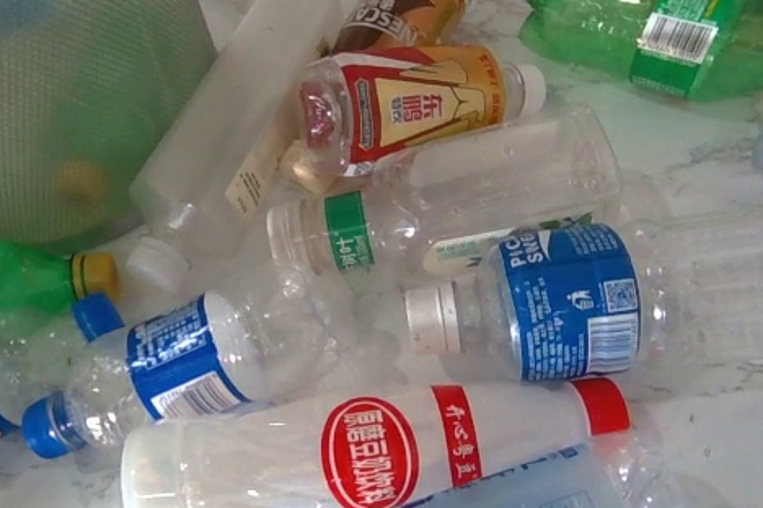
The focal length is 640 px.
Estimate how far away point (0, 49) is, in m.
0.272
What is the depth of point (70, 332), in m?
0.339
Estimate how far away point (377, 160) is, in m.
0.309
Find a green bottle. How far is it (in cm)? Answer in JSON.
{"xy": [698, 33], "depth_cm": 30.7}
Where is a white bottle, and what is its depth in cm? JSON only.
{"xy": [199, 192], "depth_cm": 33.8}
